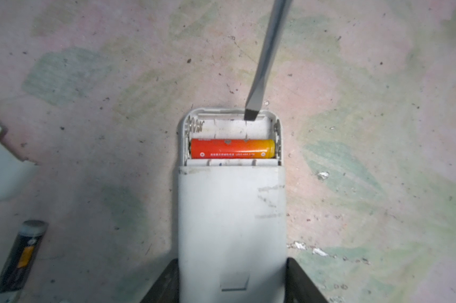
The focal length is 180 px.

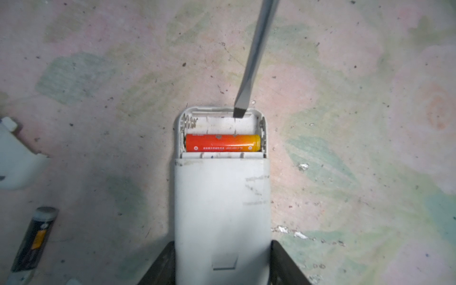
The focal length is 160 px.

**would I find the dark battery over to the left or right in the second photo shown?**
left

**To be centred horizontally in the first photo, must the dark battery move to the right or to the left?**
right

